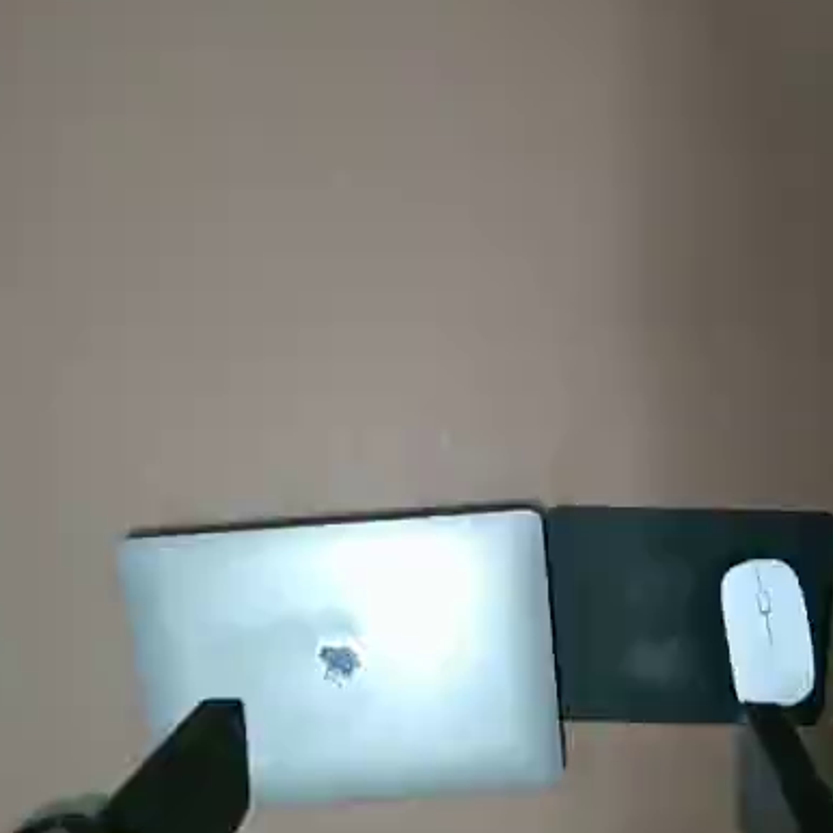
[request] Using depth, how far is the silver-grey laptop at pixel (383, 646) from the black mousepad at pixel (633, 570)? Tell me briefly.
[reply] Around 188 millimetres, point to point.
